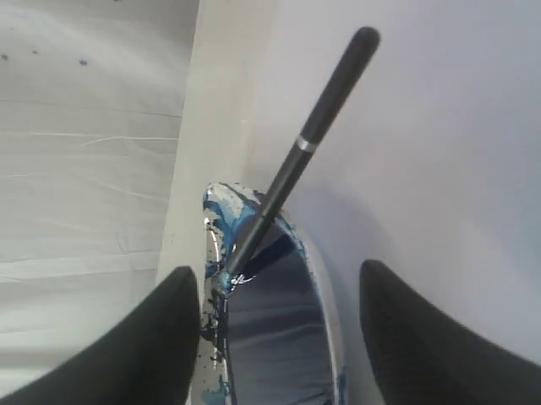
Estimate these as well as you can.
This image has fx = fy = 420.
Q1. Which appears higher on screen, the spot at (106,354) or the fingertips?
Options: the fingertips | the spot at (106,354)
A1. the fingertips

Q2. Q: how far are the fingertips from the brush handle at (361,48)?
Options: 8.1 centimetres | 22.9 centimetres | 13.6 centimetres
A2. 8.1 centimetres

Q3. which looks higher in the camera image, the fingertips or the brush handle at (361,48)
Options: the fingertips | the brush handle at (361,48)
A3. the brush handle at (361,48)

